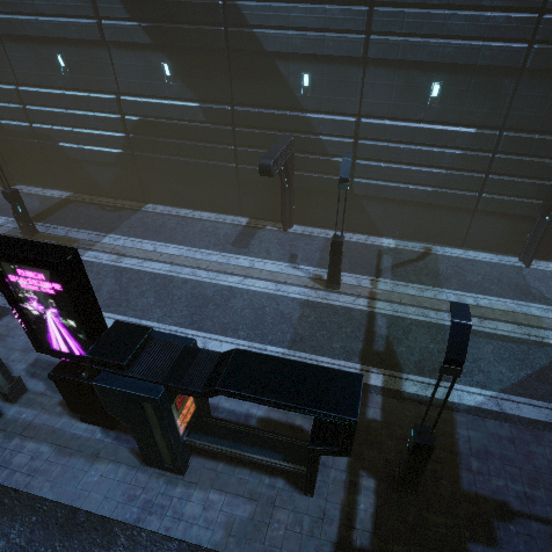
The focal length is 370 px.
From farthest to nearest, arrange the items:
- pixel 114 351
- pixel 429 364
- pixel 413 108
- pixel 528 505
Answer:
pixel 413 108 > pixel 429 364 > pixel 528 505 > pixel 114 351

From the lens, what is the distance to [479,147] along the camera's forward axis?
49.6 feet

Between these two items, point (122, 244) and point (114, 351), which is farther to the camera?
point (122, 244)

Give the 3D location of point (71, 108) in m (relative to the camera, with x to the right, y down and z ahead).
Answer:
(-10.68, -8.85, 20.01)

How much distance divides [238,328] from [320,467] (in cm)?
582

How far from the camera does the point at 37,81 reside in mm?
19810

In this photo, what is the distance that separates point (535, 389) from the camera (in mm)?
11815

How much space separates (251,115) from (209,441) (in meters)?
13.9

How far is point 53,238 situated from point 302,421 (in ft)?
51.6

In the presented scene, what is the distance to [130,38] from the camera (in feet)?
55.2

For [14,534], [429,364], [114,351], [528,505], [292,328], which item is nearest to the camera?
[114,351]

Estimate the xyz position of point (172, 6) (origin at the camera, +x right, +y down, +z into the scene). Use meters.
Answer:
(-4.32, -11.35, 15.48)

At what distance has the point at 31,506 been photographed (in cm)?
1016

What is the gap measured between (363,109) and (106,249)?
1375cm

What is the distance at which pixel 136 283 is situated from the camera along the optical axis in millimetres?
16559

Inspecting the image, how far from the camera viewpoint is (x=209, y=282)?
16519 mm

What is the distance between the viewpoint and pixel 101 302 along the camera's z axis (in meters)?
15.7

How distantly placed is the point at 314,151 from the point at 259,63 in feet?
14.7

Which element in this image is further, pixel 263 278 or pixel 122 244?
pixel 122 244

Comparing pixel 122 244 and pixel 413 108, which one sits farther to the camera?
pixel 122 244

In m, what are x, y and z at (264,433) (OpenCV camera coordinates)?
(-0.26, 4.18, 10.17)

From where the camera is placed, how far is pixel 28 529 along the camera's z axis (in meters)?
10.1

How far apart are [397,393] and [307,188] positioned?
433 inches
